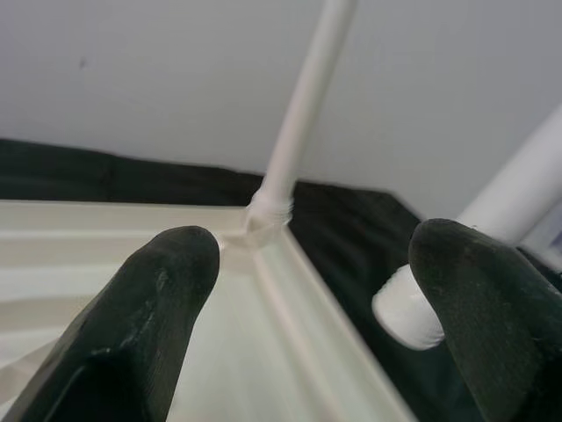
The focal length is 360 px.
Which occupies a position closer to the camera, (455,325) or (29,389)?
(29,389)

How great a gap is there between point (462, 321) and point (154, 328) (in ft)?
0.211

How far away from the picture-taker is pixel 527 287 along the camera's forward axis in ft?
0.212

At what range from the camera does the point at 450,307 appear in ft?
0.276

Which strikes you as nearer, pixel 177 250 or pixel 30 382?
pixel 30 382

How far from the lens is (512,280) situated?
0.219ft

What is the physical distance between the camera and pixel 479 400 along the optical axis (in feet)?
0.239

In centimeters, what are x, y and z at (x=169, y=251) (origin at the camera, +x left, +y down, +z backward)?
(2.4, 0.9, -7.7)

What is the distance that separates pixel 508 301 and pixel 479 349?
15 mm

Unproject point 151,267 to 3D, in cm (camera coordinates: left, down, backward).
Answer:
(2.6, 1.1, -7.0)

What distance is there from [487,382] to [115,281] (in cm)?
7.5

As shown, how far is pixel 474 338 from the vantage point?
2.93 inches

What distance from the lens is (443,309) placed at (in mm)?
88

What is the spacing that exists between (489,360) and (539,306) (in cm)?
1.5

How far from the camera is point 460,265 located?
7.8 cm

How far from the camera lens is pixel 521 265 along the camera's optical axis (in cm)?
7.0

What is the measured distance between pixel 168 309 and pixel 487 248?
67mm

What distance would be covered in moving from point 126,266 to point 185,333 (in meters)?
0.021

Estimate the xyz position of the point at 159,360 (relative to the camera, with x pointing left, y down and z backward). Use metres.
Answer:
(0.022, 0.027, -0.065)

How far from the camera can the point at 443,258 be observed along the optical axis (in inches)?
3.34
